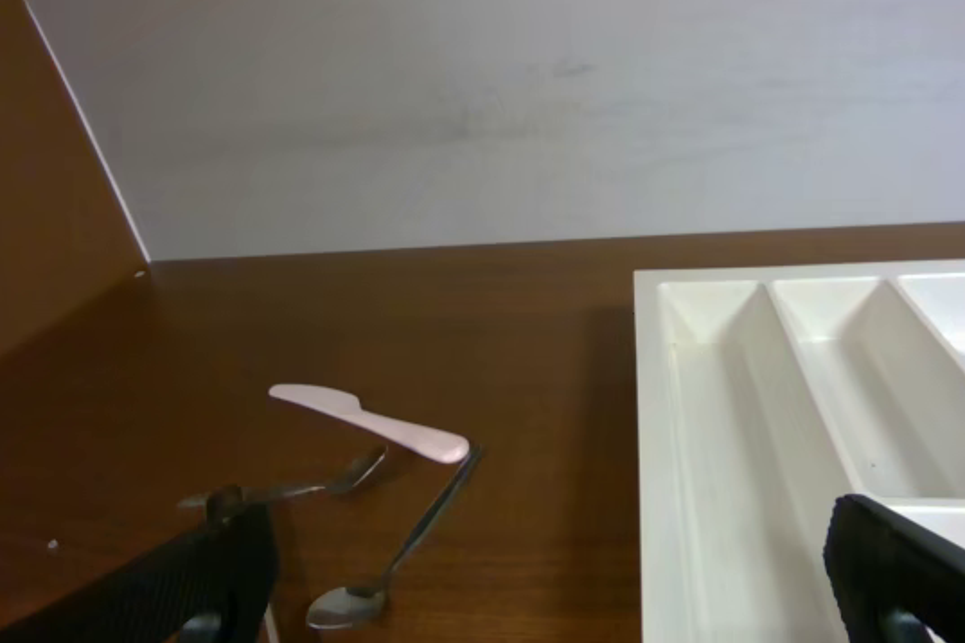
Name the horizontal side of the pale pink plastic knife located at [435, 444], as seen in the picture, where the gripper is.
Right
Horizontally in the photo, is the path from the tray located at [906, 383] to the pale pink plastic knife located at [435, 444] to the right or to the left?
Left
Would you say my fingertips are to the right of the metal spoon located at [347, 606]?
Yes
